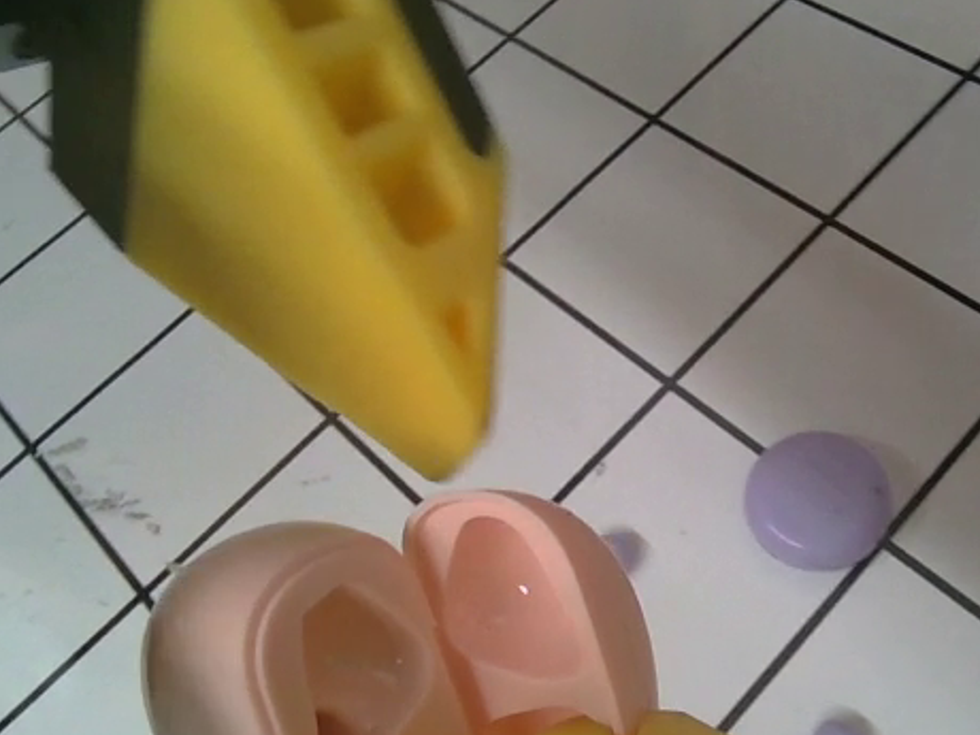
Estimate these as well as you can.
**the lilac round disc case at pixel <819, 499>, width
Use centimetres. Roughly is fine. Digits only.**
5

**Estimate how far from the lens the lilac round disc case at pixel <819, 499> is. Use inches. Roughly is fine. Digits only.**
11

